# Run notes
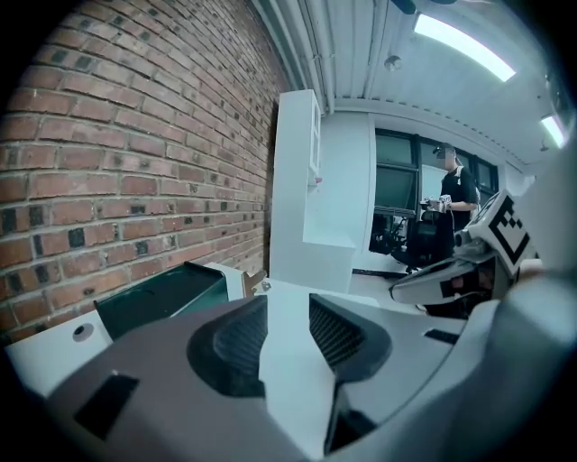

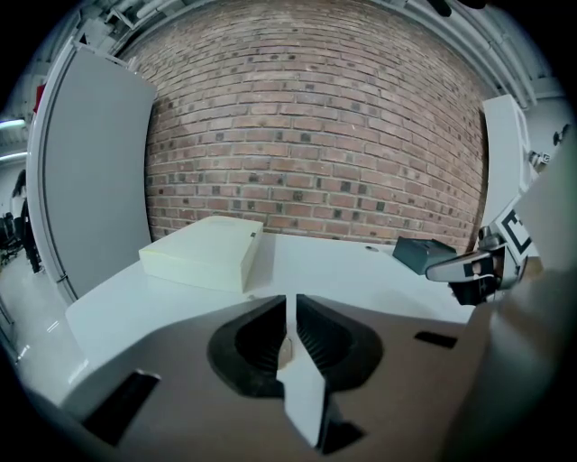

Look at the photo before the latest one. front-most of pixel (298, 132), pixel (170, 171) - pixel (170, 171)
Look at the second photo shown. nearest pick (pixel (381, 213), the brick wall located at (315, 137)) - the brick wall located at (315, 137)
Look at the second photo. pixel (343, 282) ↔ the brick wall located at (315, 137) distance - 527 mm
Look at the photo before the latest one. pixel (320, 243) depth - 896 mm
